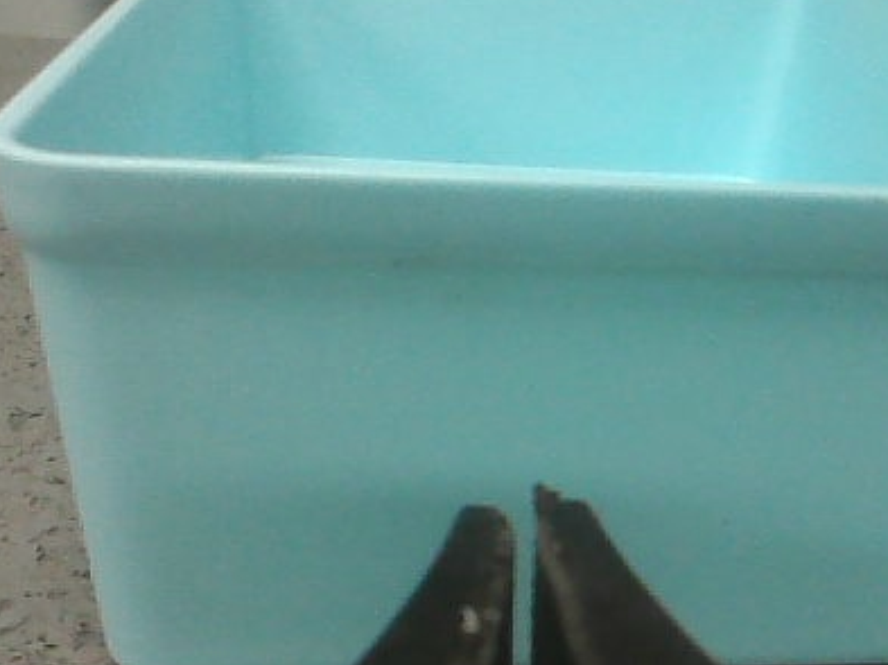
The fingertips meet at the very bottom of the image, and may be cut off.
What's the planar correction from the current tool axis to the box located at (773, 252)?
Right by 1.6 in and up by 0.9 in.

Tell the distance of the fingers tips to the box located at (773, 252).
3.1 in.

